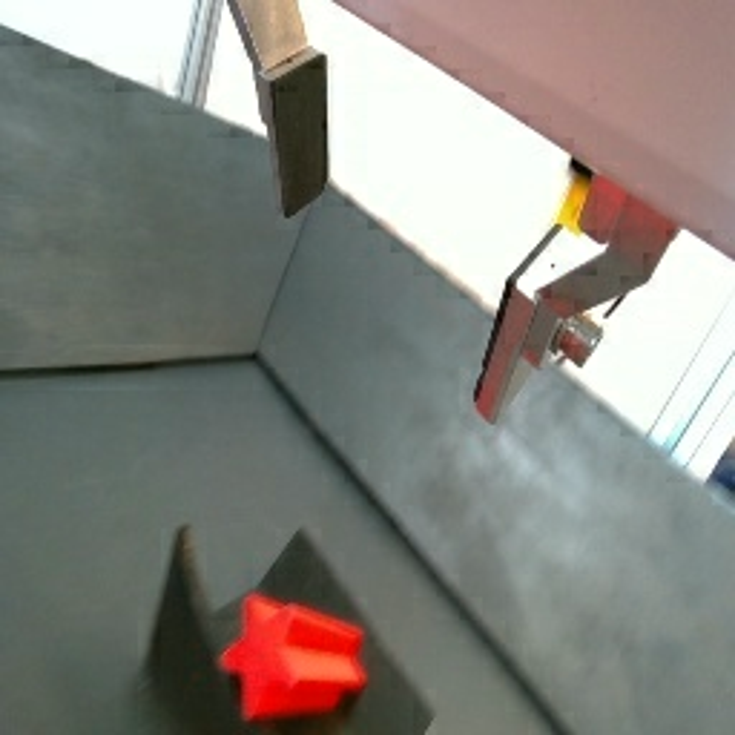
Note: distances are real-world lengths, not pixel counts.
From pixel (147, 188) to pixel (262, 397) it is 188 millimetres.
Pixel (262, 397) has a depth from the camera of 471 millimetres.
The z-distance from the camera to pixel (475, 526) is 394 millimetres.
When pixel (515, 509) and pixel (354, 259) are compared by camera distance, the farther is pixel (354, 259).
